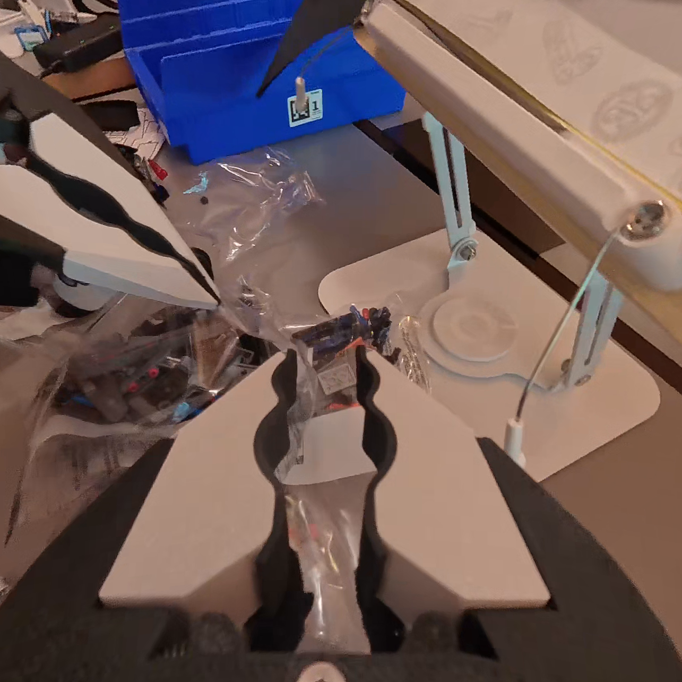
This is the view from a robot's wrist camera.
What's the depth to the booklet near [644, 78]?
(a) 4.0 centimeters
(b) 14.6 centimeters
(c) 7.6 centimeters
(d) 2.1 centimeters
b
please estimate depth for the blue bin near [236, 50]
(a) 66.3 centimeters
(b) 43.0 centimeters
b
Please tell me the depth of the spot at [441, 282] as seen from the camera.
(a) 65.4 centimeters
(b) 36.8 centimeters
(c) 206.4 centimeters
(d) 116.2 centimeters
b
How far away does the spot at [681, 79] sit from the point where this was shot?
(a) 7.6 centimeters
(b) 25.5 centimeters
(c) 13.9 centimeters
c
